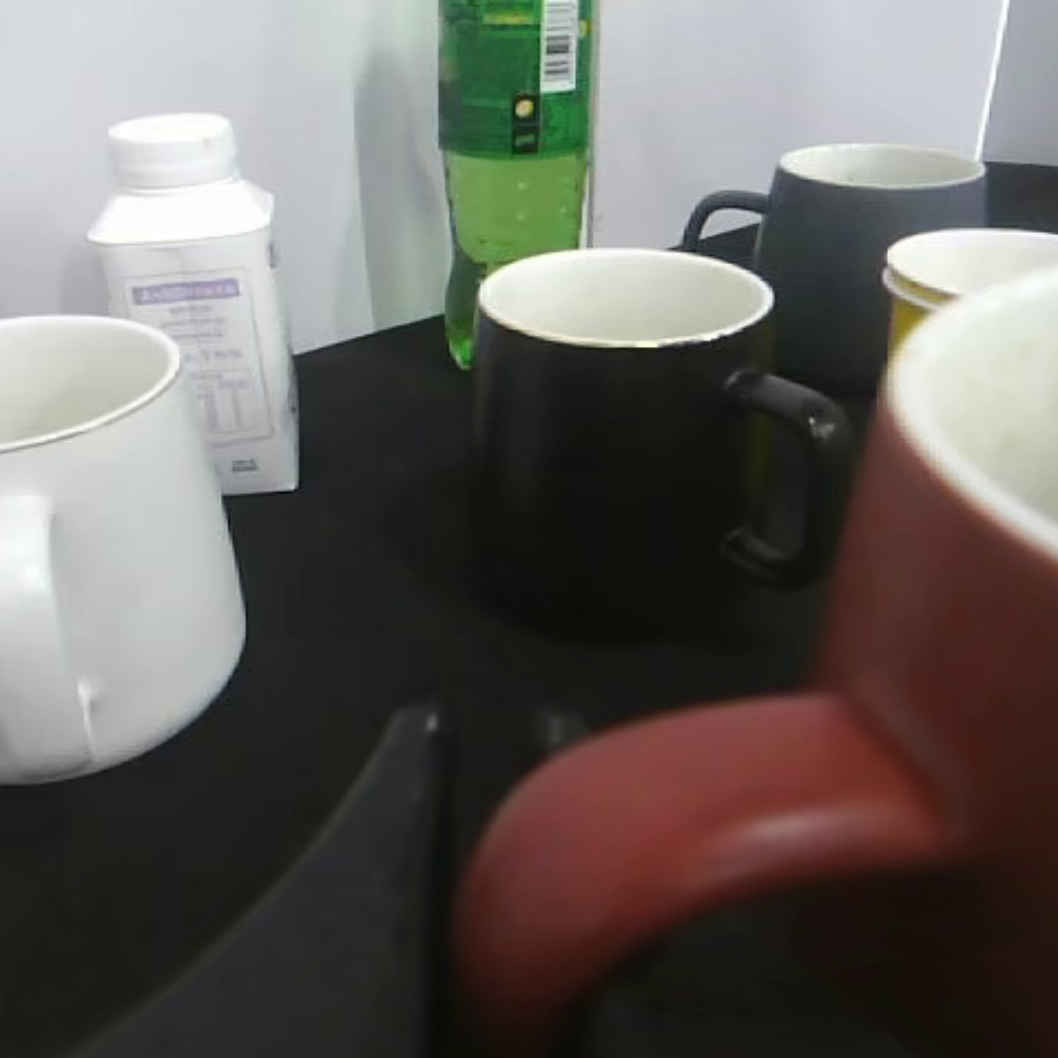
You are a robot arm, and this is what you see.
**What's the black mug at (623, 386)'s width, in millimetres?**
I'd say 98 millimetres.

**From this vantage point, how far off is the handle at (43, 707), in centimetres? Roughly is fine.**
Close to 21 centimetres.

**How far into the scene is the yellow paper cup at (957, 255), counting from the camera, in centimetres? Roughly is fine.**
Estimated at 35 centimetres.

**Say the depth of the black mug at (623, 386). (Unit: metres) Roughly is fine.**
About 0.27 metres from the camera.

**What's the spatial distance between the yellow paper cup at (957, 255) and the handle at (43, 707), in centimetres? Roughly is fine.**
Best guess: 30 centimetres.

